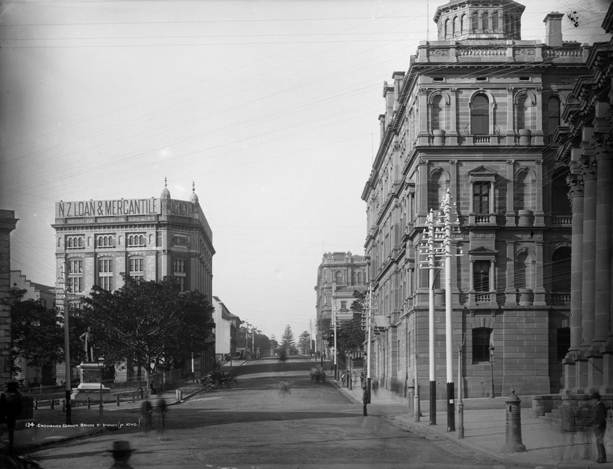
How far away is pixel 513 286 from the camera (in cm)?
5603

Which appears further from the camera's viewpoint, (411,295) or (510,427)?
(411,295)

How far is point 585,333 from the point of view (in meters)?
38.7

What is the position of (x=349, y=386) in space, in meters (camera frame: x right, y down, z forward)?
(3.63, 12.95, 75.69)

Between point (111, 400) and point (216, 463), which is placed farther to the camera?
point (111, 400)

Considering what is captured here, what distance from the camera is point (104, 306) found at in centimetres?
7919

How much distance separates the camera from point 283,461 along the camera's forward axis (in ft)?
74.0

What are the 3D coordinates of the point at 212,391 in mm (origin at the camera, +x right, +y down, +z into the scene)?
(-8065, 13432, 76375)

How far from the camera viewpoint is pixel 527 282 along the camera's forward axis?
185ft

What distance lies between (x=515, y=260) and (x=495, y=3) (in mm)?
18138

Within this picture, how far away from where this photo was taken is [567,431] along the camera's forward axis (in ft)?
100

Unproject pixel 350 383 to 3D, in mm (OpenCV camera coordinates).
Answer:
(3709, 12594, 75125)

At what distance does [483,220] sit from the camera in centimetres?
5641

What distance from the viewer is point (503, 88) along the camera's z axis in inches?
2207

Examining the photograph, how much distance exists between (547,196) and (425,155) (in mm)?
8352

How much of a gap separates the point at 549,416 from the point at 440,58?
1024 inches

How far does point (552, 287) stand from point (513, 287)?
2.68 m

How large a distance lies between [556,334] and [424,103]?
54.8ft

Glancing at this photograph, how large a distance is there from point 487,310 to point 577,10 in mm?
22102

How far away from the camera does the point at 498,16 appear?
61.1 m

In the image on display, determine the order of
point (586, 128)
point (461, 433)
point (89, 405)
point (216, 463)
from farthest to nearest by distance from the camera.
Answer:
point (89, 405) → point (586, 128) → point (461, 433) → point (216, 463)

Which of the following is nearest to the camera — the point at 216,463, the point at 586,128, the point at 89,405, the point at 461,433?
the point at 216,463

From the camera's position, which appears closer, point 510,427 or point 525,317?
point 510,427
